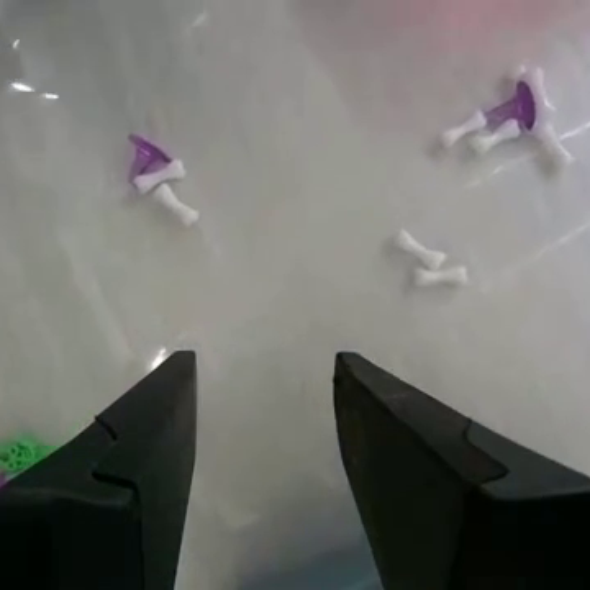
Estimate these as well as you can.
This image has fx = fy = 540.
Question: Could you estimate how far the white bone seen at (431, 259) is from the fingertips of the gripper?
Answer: roughly 167 mm

